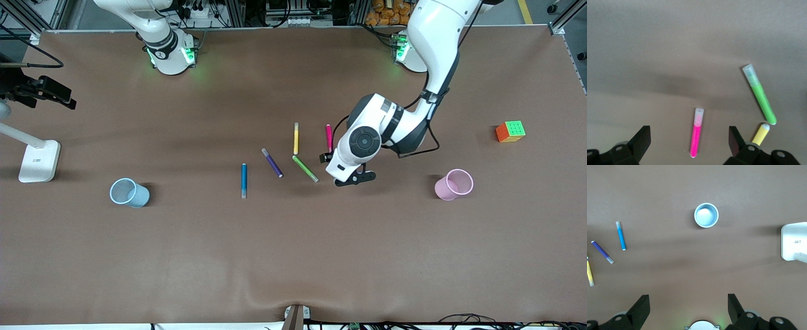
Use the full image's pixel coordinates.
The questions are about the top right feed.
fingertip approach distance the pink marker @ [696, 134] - 0.11 metres
